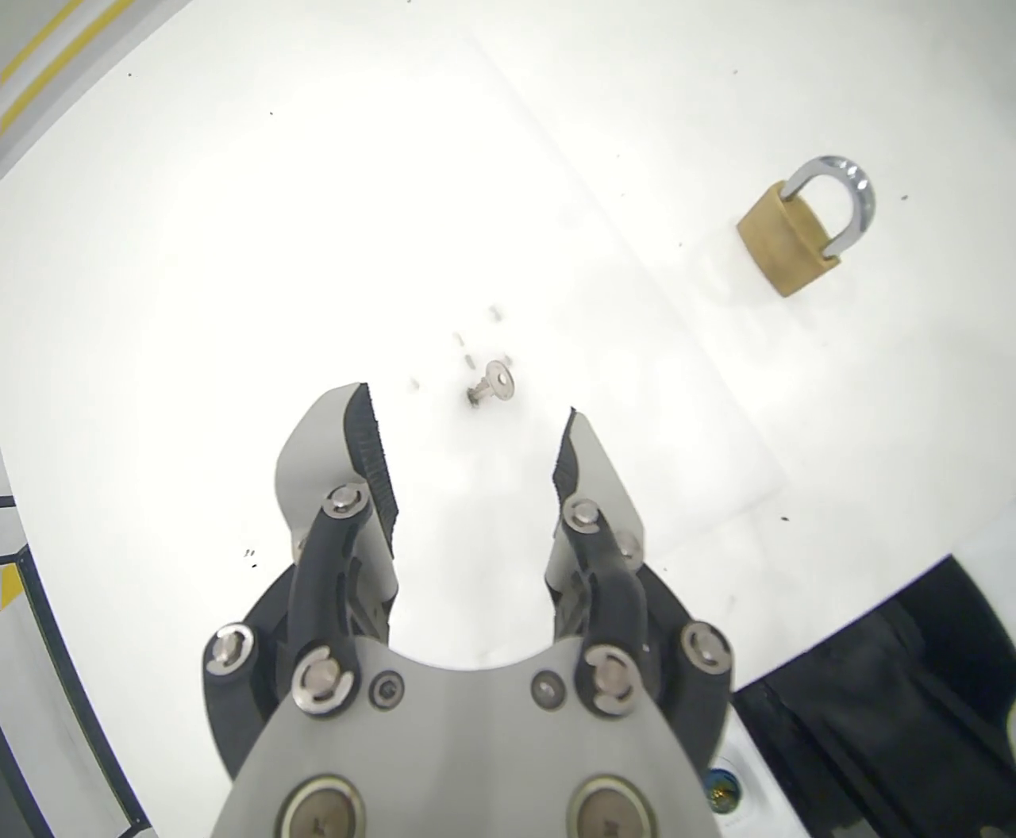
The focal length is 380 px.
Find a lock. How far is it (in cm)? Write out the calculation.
Pixel: (788, 243)
Endpoints: (754, 260), (869, 181)
Size in pixels = √((869 - 754)² + (260 - 181)²) = 140 px
True size ≈ 5.9 cm
Distance = focal length · true size / size in pixels = 380 · 5.9 / 140 = 16.0 cm
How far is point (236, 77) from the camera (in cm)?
24.2
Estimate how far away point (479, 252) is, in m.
0.210
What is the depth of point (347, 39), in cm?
23.2
